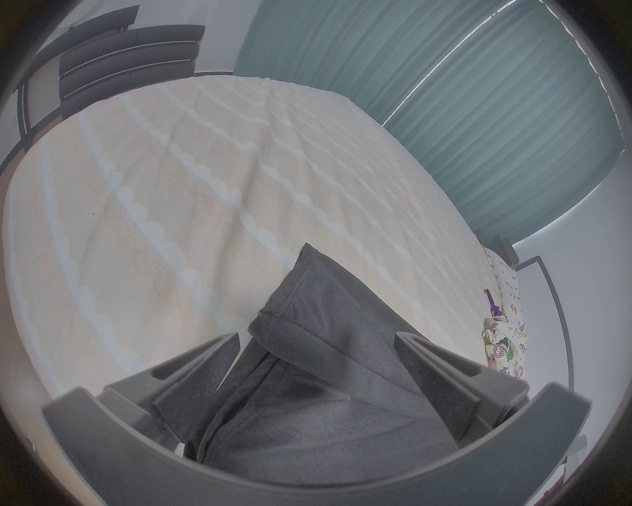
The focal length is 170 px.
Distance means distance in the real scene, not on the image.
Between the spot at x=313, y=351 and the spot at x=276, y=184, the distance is 18.0 centimeters.
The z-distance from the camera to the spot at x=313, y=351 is 11.9 centimeters.
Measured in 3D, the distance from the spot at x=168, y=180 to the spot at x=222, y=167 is 6.0 centimeters.
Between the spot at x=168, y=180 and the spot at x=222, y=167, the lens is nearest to the spot at x=168, y=180.
